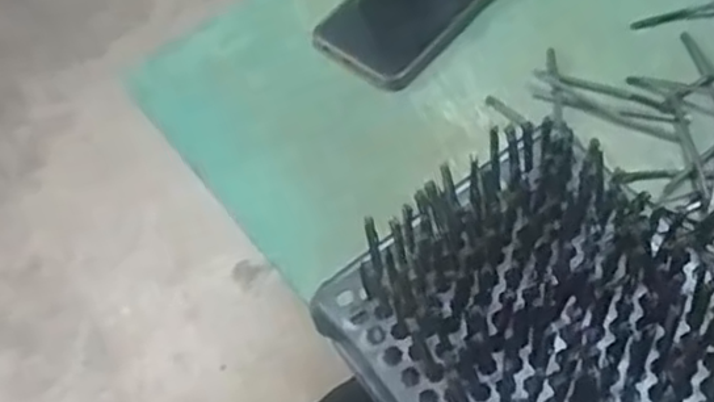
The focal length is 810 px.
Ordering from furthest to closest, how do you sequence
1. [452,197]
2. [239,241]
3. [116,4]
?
[116,4], [239,241], [452,197]

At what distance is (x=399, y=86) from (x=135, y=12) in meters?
1.007

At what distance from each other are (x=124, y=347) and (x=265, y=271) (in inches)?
8.28

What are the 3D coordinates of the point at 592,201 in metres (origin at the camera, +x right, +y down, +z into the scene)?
(0.098, 0.000, 0.328)

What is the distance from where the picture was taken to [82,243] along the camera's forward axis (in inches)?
50.20

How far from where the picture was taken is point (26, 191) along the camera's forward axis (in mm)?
1335

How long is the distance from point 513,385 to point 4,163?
1.230 m

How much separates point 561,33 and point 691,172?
0.127 meters

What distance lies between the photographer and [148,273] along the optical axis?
4.014ft

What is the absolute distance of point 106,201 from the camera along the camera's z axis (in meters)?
1.282

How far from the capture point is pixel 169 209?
1.258 metres

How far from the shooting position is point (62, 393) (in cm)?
115.8

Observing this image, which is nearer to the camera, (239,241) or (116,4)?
(239,241)

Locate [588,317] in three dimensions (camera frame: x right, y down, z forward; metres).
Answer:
(0.094, 0.047, 0.319)

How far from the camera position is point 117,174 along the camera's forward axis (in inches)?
51.19

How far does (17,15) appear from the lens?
4.909 feet

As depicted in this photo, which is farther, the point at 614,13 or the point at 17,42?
the point at 17,42

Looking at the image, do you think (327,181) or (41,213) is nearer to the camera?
(327,181)

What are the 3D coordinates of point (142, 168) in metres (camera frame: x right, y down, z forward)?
(-0.320, -0.049, 1.303)

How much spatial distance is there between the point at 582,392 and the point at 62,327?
3.340 ft

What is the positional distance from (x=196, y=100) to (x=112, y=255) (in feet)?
2.561

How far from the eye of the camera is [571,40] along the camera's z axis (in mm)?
500

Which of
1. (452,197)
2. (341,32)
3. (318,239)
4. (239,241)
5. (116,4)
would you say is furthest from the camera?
(116,4)
